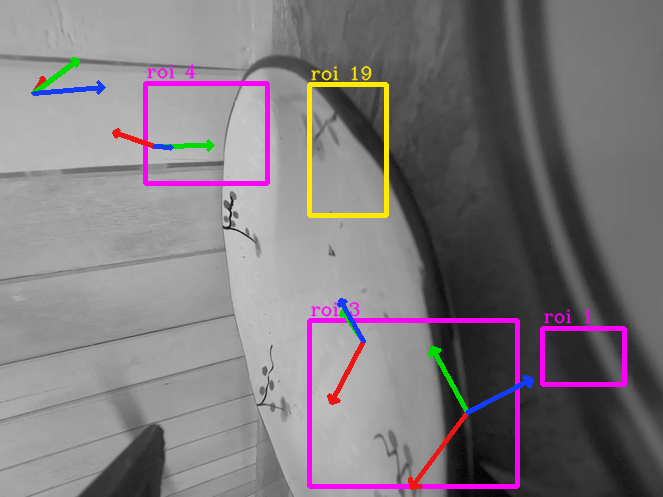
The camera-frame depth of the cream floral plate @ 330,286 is 12 cm.
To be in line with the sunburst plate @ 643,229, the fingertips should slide 5 cm right.
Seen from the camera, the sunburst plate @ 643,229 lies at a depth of 4 cm.
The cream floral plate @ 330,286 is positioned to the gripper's right.
